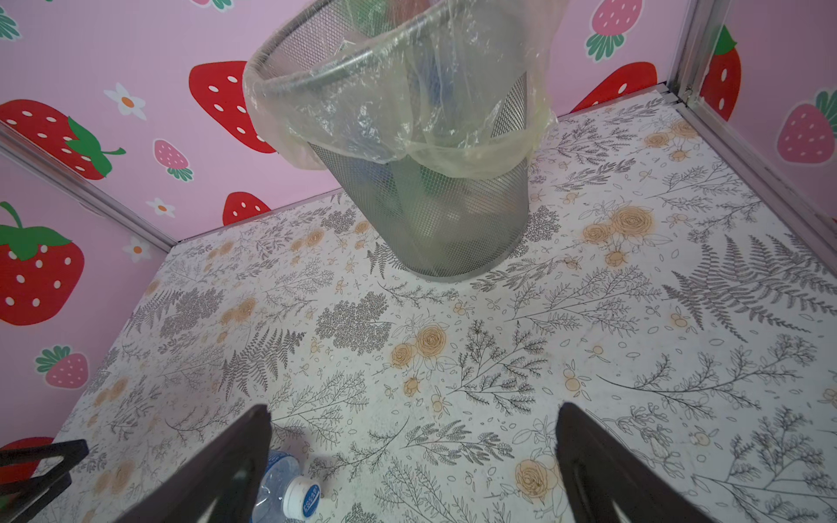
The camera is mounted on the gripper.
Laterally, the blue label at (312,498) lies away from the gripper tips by 10.2 cm left.
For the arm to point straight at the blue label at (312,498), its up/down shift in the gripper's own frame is 24.2 cm down.
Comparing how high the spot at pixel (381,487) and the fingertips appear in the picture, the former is lower.
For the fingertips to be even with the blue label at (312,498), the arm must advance 9.7 cm.
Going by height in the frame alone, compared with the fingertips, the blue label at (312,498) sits lower.
